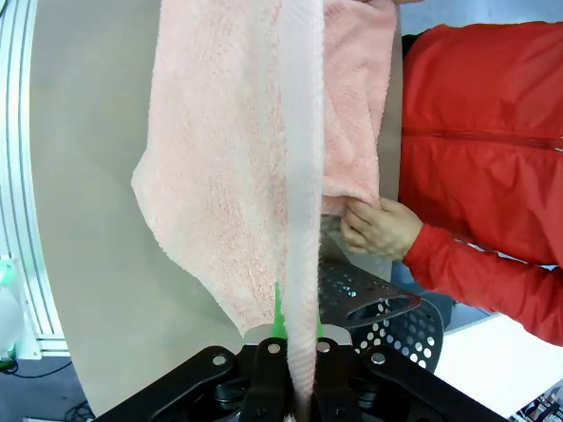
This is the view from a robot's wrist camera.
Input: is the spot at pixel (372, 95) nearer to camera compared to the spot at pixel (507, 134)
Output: No
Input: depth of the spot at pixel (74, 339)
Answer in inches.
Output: 18.8 inches
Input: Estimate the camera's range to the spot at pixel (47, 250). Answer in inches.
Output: 17.4 inches
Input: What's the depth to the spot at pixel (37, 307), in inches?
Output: 22.7 inches
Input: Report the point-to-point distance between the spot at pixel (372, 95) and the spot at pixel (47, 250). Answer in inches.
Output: 22.7 inches
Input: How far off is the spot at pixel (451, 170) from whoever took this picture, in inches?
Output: 18.1 inches
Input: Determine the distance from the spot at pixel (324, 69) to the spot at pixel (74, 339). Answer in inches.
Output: 23.8 inches
